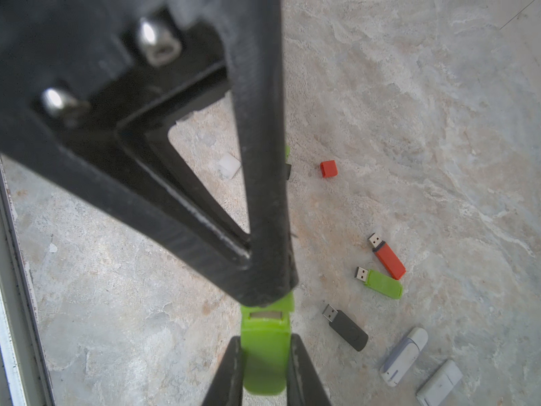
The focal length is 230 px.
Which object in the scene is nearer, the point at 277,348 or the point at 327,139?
the point at 277,348

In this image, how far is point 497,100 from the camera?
365 mm

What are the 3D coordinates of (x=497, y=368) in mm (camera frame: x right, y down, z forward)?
(267, 182, 267)

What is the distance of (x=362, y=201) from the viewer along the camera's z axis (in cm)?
28.2

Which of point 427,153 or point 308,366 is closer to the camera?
point 308,366

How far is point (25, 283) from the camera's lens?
0.191 m

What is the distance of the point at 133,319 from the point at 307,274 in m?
0.174

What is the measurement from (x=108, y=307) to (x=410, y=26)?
0.527 meters

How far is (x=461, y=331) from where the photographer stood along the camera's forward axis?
26.8 centimetres

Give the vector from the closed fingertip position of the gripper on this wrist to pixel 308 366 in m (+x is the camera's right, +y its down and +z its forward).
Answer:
(0.014, -0.007, -0.022)

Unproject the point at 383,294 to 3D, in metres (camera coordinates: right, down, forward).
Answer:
(0.126, 0.096, 0.254)

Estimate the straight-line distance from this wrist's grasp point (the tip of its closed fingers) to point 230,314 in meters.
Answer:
0.141

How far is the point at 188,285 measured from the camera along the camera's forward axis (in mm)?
218

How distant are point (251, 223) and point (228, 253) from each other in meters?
0.013

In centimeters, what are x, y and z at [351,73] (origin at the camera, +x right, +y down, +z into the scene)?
(11.1, -16.5, 32.7)

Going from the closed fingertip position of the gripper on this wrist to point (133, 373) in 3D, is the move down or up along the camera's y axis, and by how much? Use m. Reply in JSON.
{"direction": "down", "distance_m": 0.086}

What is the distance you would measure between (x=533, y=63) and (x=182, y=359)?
630 mm

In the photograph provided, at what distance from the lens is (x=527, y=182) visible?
342 millimetres

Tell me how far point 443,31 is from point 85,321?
23.06 inches

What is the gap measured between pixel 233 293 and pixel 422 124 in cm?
36.5

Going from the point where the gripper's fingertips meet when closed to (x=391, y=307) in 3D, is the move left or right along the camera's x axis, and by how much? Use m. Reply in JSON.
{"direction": "right", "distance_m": 0.139}

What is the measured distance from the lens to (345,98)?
31.5cm

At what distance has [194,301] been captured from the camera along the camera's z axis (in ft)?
0.709

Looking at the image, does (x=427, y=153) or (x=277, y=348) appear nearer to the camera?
(x=277, y=348)

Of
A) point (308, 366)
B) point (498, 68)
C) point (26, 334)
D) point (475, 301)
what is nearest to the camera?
point (308, 366)

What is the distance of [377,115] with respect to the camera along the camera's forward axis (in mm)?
318

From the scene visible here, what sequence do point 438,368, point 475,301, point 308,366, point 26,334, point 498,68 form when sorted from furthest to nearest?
point 498,68 > point 475,301 > point 438,368 > point 26,334 > point 308,366
